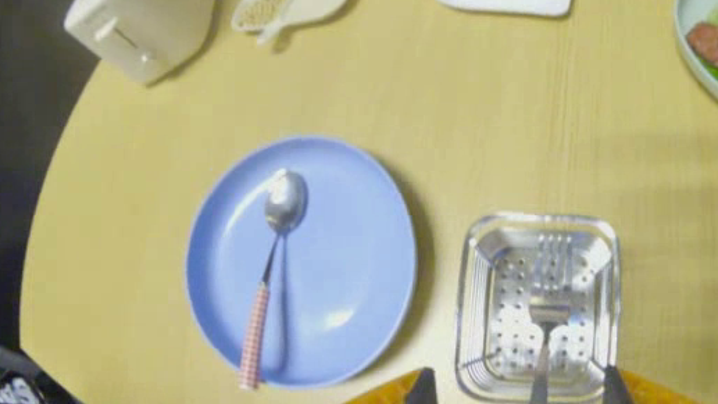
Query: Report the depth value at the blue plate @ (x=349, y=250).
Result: About 0.340 m.
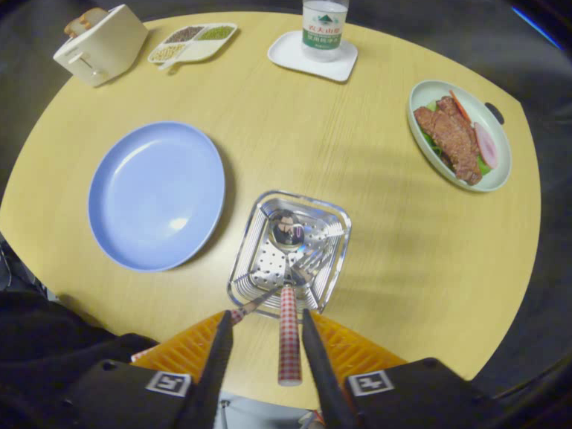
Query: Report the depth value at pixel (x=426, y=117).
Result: About 0.266 m.
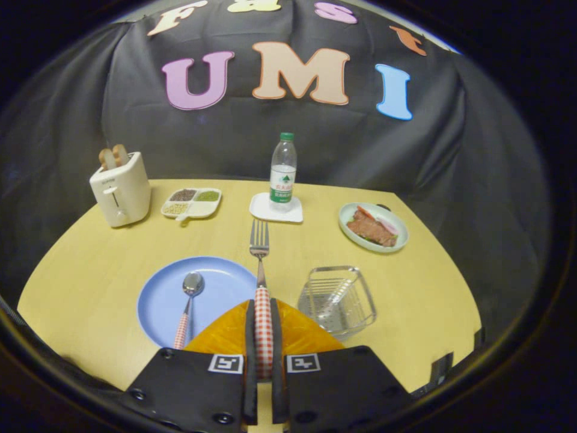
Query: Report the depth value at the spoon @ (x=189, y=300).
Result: About 0.249 m.
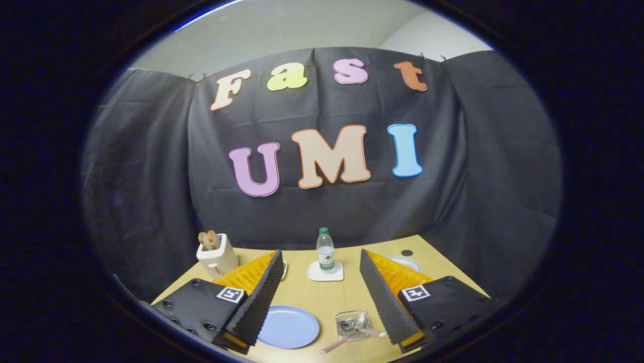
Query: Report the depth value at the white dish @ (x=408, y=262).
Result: About 0.523 m.
